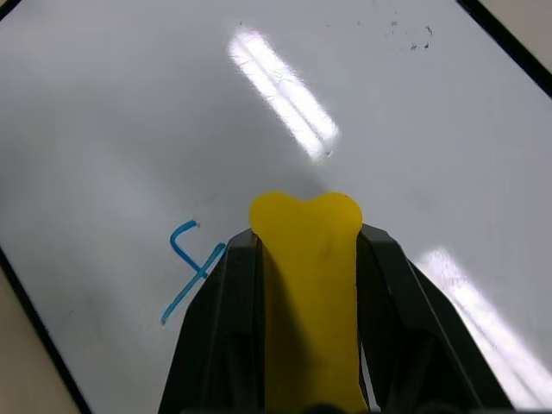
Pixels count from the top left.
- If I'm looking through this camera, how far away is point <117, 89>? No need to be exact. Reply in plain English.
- Point <117, 89> lies at roughly 0.14 m from the camera.
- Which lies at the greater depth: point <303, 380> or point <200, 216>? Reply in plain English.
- Of point <303, 380> and point <200, 216>, the more remote from the camera is point <200, 216>.
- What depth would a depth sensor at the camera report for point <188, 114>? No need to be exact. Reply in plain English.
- Looking through the camera, point <188, 114> is about 0.14 m away.
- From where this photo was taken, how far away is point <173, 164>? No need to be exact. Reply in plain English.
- The camera depth at point <173, 164> is 0.13 m.
